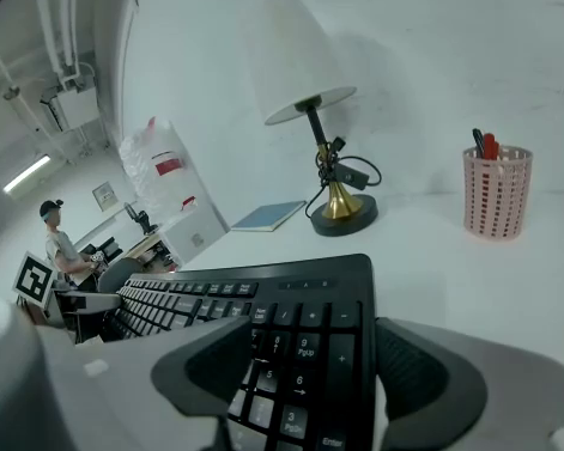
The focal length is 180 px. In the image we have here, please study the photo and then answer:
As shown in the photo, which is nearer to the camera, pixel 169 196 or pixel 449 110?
pixel 449 110

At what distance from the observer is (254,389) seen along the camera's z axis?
93 mm

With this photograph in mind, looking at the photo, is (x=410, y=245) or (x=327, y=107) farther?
(x=327, y=107)

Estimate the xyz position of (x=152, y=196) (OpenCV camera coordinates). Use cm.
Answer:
(-66.4, -14.4, 84.9)

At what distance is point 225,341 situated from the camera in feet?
0.279

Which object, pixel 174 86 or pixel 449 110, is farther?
pixel 174 86

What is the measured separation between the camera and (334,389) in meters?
0.076

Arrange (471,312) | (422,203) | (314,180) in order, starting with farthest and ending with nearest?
(314,180)
(422,203)
(471,312)

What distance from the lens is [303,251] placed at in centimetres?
31.0

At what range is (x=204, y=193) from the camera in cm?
97.1

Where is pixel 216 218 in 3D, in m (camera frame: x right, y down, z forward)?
(-0.363, -0.039, 0.991)

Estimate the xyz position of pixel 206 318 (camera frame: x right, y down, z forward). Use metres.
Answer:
(-0.063, 0.075, 0.136)

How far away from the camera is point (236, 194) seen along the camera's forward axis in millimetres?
756

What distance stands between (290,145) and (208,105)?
378 millimetres

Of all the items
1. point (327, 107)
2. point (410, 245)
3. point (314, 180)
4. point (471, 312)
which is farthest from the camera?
point (314, 180)

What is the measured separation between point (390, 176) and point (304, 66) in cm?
25.5

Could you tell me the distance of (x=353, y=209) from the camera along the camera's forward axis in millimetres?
305

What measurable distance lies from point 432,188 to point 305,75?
0.970 feet

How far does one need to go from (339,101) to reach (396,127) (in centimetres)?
11.7

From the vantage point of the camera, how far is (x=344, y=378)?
7.8cm

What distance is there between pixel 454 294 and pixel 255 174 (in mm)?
592

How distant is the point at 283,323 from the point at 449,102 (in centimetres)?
37.7

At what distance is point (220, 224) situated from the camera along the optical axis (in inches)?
39.68
